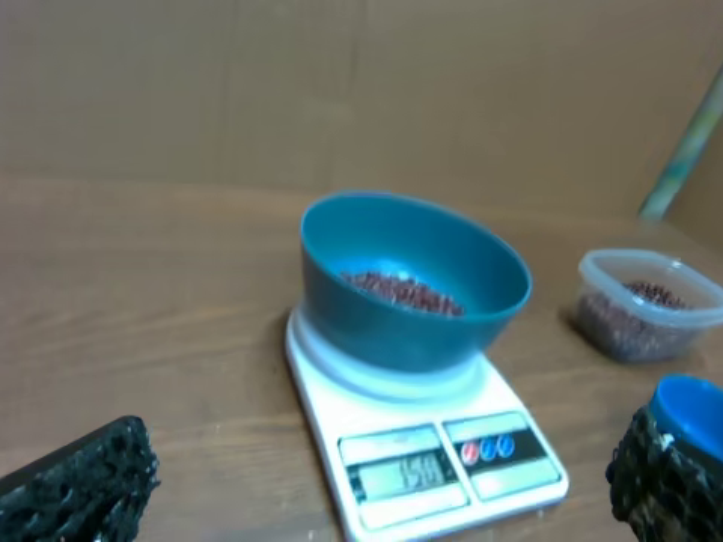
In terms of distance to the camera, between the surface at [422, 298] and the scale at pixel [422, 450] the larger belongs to the surface at [422, 298].
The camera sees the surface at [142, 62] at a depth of 20.5in.
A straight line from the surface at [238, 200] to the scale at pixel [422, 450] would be 15.3in long.
